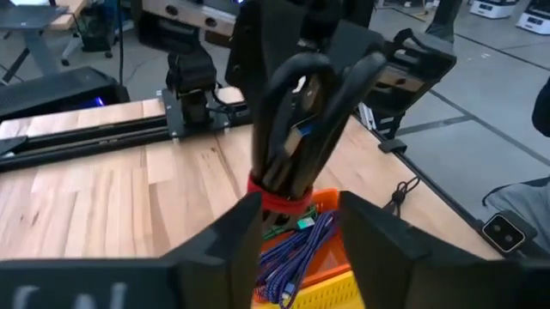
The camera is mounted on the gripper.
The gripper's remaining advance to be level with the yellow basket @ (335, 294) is 14.6 centimetres.
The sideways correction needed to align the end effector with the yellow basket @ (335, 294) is 5.6 centimetres right.
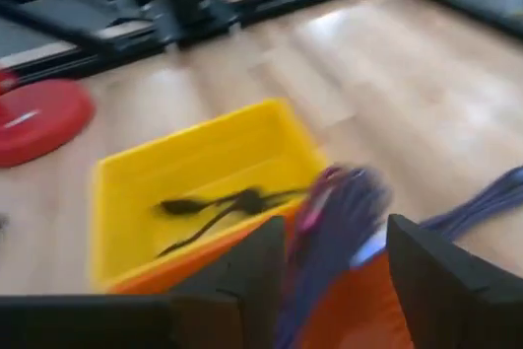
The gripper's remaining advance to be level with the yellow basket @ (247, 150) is 17.7 centimetres.
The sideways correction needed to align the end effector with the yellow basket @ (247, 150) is 6.5 centimetres left.
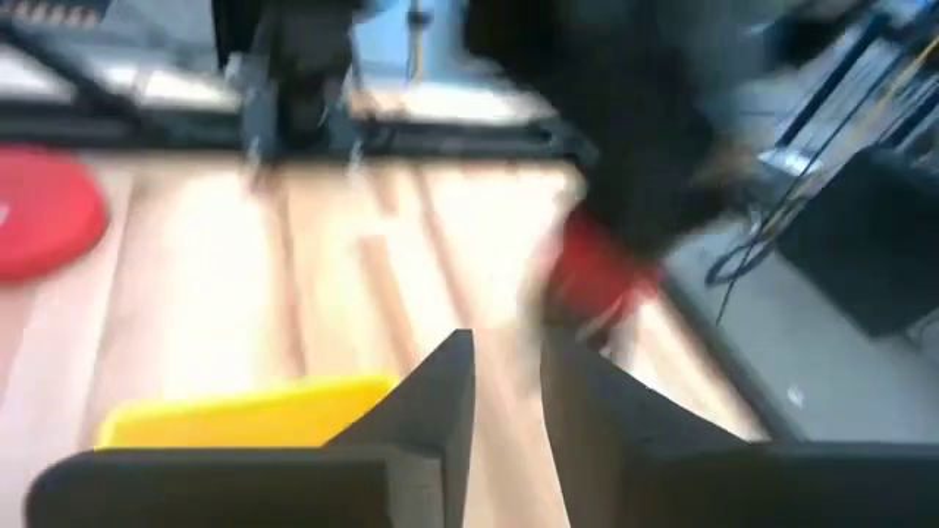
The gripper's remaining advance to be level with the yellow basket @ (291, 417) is 14.0 centimetres.
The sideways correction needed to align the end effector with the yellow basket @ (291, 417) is 11.7 centimetres left.
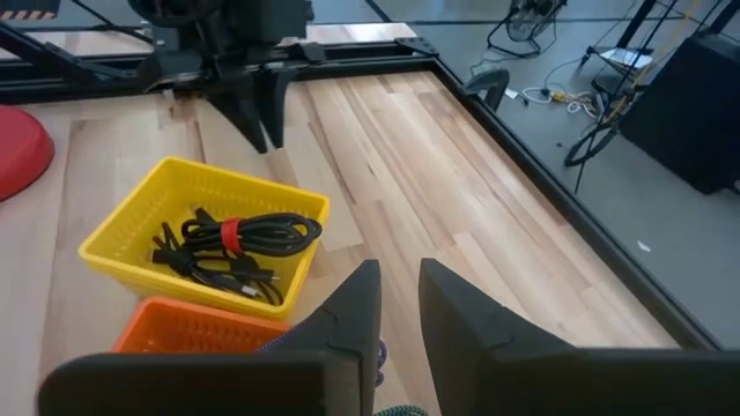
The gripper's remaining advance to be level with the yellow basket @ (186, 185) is 23.1 centimetres.
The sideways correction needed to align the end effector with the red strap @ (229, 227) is 11.8 centimetres left.
